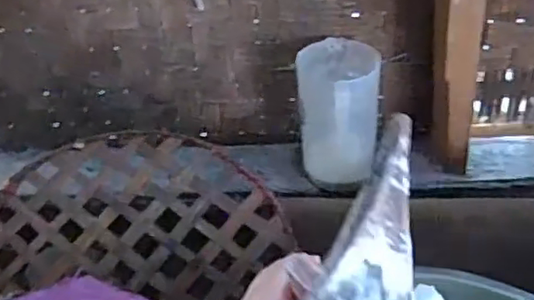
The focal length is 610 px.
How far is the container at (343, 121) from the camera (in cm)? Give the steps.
Endpoints: (336, 37), (336, 188)
True span ≈ 20.2 cm
Span in pixels = 188 - 37 = 151 px
Depth = focal length · true span / span in pixels = 610 · 20.2 / 151 = 81.6 cm
